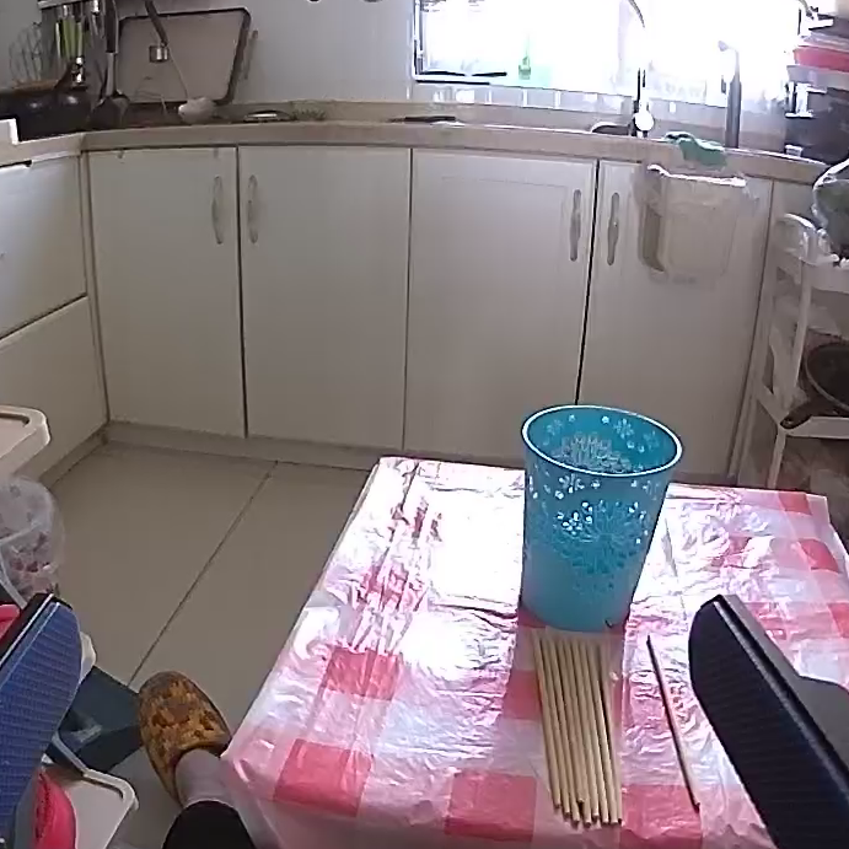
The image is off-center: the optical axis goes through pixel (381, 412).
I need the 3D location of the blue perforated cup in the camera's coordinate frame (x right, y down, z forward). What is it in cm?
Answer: [16.2, 13.3, 57.0]
